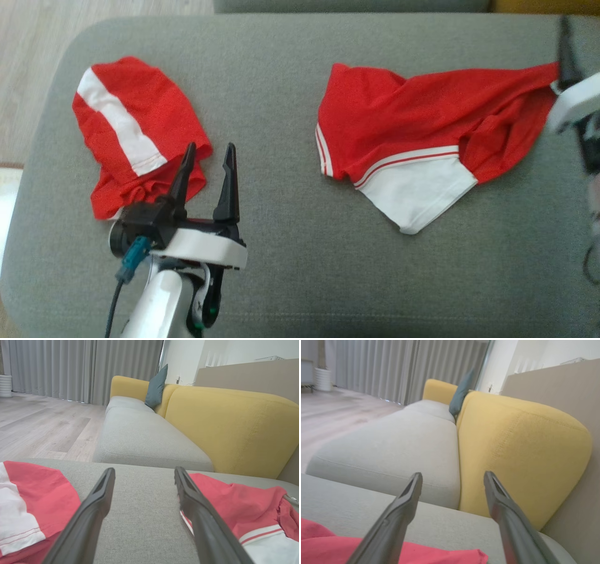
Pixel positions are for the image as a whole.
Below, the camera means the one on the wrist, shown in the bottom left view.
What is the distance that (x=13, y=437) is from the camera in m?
1.246

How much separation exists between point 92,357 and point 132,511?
3.706 metres

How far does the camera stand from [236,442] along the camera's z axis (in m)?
0.691

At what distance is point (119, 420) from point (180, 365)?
1.794 metres

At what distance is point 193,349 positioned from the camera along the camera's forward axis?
1.916 m

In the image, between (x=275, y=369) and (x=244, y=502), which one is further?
(x=275, y=369)

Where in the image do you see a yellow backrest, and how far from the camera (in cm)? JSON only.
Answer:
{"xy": [237, 427], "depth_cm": 69.4}

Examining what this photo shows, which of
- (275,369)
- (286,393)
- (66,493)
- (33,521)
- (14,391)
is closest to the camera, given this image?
(33,521)

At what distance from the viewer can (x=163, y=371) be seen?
6.000ft

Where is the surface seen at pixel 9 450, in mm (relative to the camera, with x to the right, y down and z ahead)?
(-1026, -12, 1051)

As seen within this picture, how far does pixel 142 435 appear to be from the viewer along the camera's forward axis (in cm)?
76.9

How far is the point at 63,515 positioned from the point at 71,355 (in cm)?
377.1

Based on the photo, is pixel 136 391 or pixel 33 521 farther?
pixel 136 391

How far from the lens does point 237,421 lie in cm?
70.0

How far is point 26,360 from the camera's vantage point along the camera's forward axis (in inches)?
114.47

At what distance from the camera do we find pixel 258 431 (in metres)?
0.634

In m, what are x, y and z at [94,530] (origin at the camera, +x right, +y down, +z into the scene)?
(-0.025, 0.036, 0.067)

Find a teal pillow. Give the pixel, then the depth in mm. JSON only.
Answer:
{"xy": [156, 387], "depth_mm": 1864}

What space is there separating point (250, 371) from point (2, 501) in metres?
1.396

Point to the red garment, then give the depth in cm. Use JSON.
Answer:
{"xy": [244, 507], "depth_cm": 27.6}
